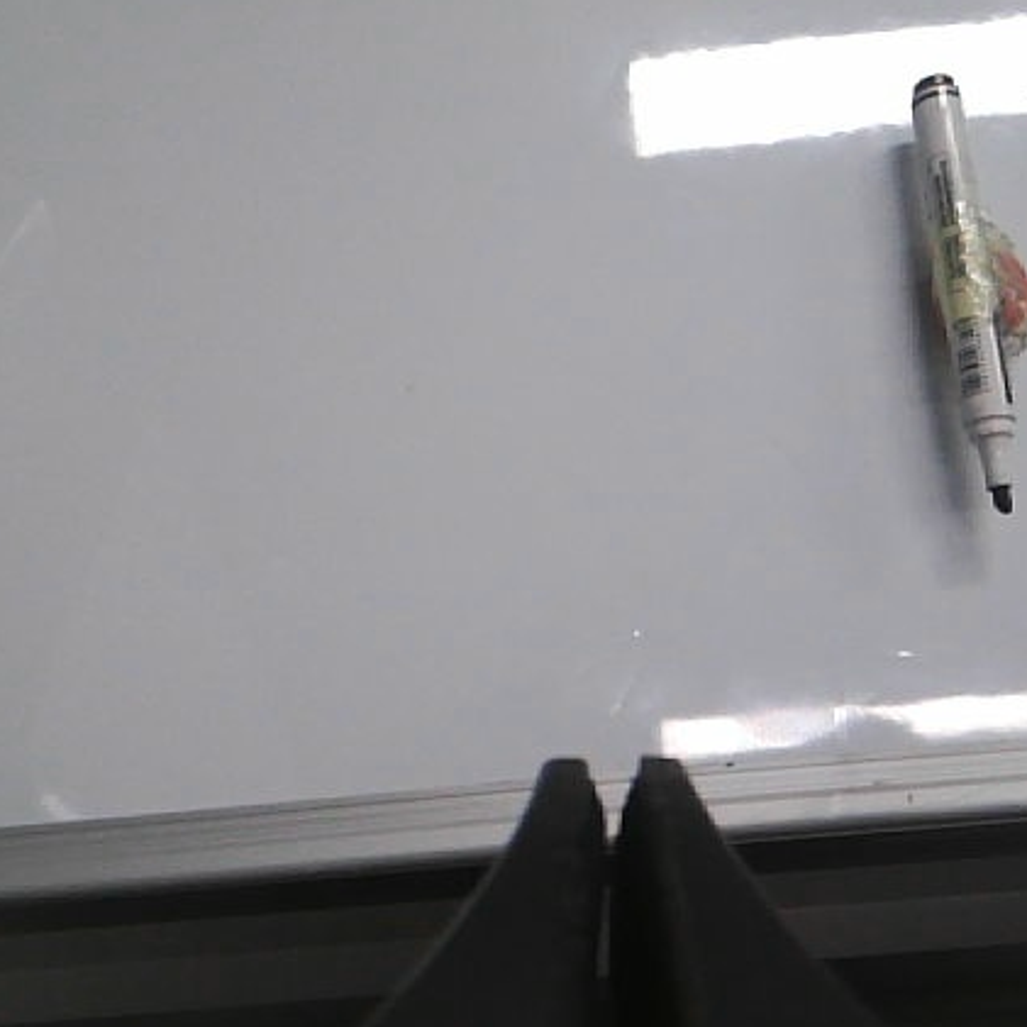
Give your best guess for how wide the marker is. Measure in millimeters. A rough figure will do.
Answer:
17
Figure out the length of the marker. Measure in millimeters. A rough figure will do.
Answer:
134
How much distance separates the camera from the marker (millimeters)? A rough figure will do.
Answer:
351
